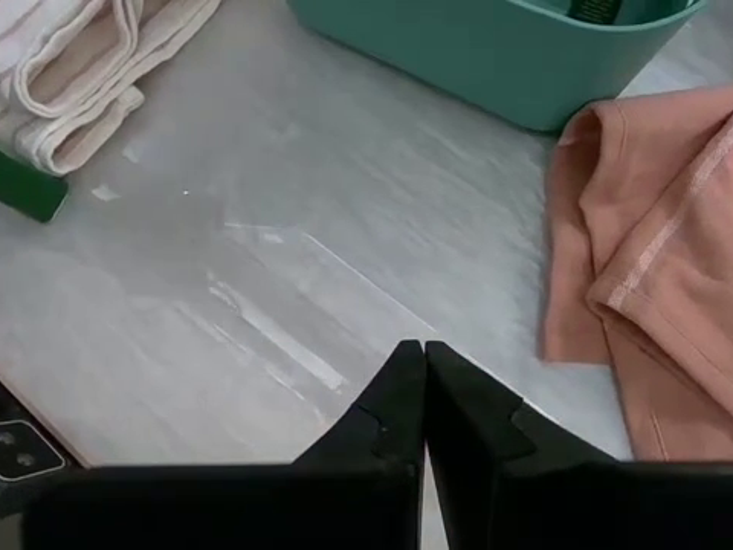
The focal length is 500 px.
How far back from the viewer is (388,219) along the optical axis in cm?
31.6

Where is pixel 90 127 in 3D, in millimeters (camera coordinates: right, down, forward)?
(-190, -102, 344)

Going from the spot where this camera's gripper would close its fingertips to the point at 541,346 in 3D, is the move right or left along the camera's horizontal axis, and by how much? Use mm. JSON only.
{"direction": "right", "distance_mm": 89}

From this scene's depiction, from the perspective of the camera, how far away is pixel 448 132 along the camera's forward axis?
0.325 m

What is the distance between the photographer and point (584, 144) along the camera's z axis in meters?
0.293

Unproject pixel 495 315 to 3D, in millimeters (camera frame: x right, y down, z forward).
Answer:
(78, 24, 294)

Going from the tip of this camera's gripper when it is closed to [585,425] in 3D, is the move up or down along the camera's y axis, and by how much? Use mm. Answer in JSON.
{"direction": "down", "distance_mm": 66}

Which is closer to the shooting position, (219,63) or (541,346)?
(541,346)

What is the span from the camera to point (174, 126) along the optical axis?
0.353 metres

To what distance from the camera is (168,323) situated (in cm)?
31.9

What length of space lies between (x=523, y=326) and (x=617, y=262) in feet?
0.209

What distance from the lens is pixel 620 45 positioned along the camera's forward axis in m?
0.212

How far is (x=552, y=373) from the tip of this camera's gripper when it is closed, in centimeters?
20.1

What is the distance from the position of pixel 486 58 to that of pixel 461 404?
235 millimetres

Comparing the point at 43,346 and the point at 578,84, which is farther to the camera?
the point at 43,346

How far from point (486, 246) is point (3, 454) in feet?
0.976

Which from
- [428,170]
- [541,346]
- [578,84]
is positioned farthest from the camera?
[428,170]

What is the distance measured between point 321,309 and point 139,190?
156mm

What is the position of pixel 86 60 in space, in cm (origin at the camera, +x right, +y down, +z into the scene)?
(-19.7, -15.1, 34.9)

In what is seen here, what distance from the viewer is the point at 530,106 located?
11.21 inches

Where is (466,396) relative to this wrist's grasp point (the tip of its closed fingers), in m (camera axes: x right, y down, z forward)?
(0.002, 0.000, -0.033)

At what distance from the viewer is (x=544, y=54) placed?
0.232 meters

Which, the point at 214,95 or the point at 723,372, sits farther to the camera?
the point at 214,95

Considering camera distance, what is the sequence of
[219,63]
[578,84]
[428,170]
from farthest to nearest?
[219,63] > [428,170] > [578,84]

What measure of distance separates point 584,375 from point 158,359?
0.259 m

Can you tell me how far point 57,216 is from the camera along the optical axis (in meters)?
0.349

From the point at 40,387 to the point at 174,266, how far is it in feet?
0.376
